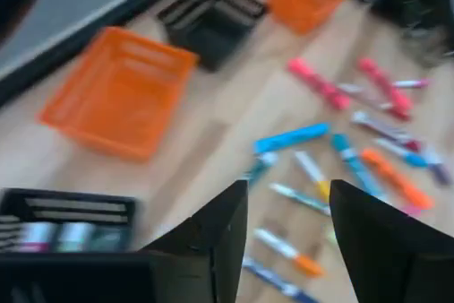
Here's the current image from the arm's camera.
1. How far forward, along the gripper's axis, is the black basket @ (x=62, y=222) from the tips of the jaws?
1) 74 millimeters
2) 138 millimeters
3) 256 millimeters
2)
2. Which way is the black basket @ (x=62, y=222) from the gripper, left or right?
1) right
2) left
2)
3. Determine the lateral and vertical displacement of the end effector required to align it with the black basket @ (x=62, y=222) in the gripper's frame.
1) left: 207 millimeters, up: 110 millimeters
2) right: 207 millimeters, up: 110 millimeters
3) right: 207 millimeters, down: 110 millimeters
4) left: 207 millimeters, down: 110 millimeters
4)
